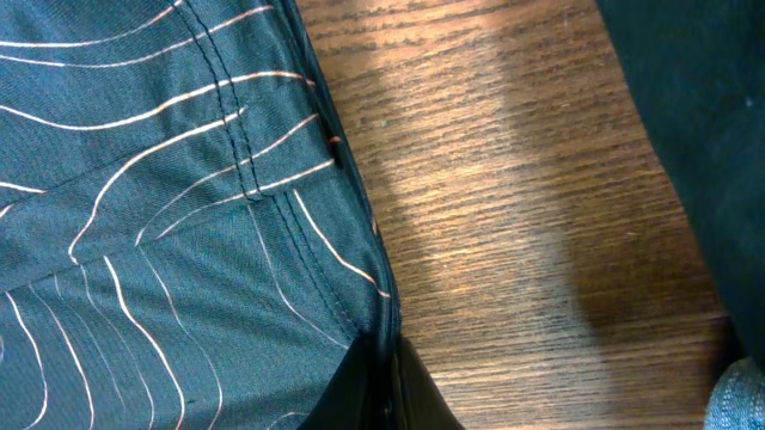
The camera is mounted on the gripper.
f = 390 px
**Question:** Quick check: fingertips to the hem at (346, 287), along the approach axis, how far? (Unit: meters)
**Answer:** Around 0.006 meters

